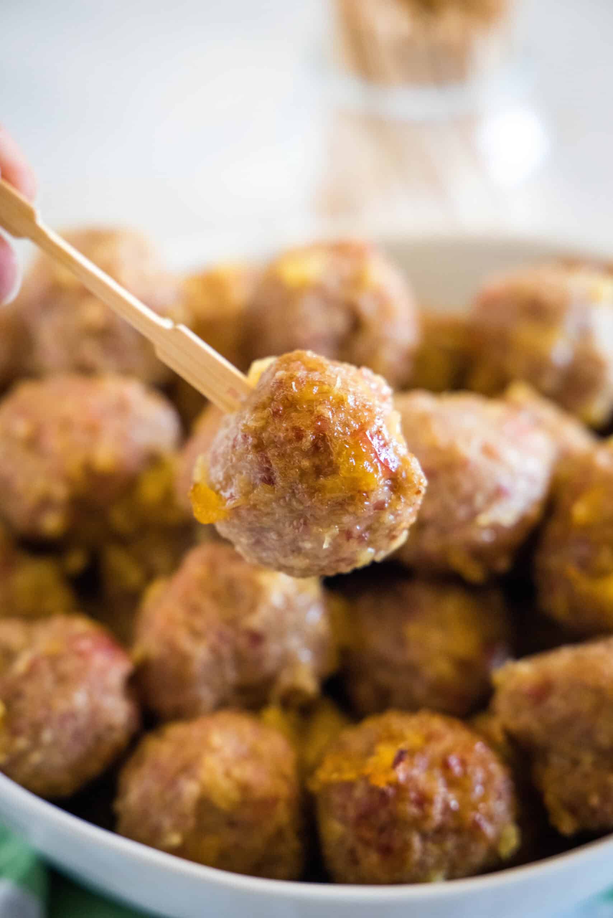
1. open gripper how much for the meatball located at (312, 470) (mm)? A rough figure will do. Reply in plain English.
Close to 34 millimetres.
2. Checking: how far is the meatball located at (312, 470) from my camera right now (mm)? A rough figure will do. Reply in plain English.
Somewhere near 195 millimetres.
